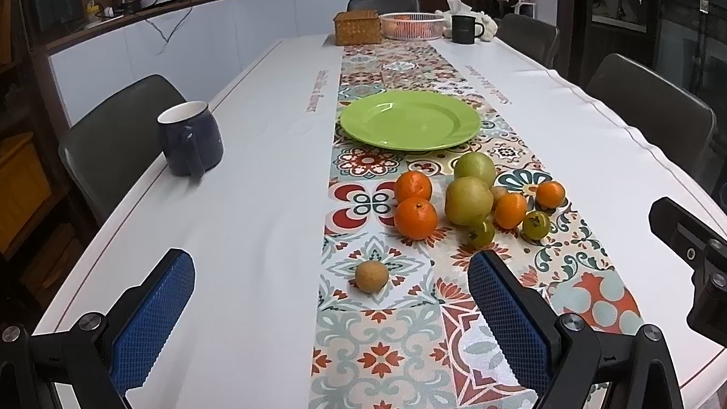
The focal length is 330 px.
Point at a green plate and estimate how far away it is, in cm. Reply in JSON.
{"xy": [405, 120], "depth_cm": 52.1}
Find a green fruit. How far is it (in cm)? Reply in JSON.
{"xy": [468, 196], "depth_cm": 28.9}
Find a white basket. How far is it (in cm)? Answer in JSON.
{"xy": [399, 25], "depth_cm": 108.2}
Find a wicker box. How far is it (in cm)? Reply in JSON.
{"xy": [360, 25], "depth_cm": 105.7}
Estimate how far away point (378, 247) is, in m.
0.302
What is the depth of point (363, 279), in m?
0.251
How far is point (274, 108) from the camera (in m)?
0.637
